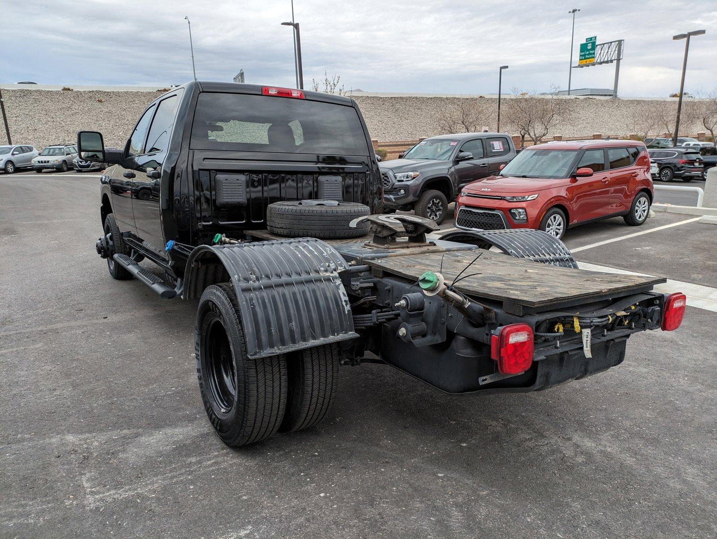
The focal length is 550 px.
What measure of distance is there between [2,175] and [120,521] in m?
34.4

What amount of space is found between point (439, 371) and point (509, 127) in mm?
60751

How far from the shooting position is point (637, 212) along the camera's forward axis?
10977 millimetres

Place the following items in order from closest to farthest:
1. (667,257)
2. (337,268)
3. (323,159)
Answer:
(337,268) → (323,159) → (667,257)

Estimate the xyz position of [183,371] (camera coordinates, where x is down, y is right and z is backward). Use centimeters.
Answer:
(79, -135, -428)

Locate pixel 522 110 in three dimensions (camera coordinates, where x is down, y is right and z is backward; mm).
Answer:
(-14113, 14512, -49000)

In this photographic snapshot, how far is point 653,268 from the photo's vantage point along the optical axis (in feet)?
25.3

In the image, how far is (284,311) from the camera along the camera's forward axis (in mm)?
2830

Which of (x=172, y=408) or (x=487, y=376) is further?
(x=172, y=408)

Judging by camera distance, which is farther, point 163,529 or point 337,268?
point 337,268

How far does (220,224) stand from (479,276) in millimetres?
2452

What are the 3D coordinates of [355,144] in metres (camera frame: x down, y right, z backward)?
(-1.19, -0.03, -5.28)

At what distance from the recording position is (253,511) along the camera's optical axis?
2.60 metres

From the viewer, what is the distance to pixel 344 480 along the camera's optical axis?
2848 mm

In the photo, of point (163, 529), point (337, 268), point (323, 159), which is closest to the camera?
point (163, 529)

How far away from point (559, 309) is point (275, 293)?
140 centimetres

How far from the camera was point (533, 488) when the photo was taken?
2779 millimetres

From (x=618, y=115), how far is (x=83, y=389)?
7792 centimetres

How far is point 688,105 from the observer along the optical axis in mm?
70188

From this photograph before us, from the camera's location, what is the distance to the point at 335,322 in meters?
2.90

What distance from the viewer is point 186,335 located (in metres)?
5.11

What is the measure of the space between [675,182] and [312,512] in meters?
26.7

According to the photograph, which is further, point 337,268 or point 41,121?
point 41,121
